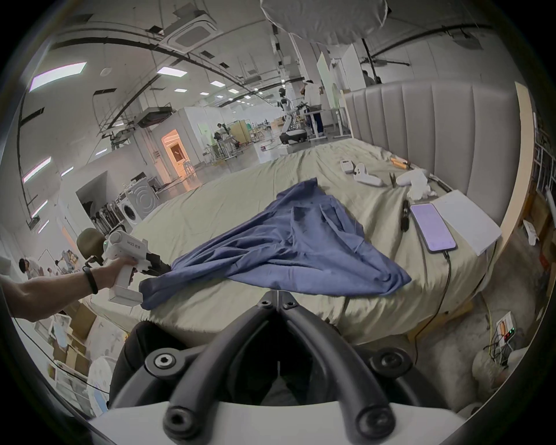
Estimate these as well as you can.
In the depth comparison of pixel [188, 281] and pixel [165, 208], the closer one is pixel [188, 281].
In the depth comparison of pixel [289, 226] and pixel [390, 289], the closer one is pixel [390, 289].
In the depth comparison of pixel [215, 293] and pixel [355, 324], the closer one is pixel [355, 324].
The segment joining pixel [188, 281] and pixel [390, 289] has a length of 45 cm.
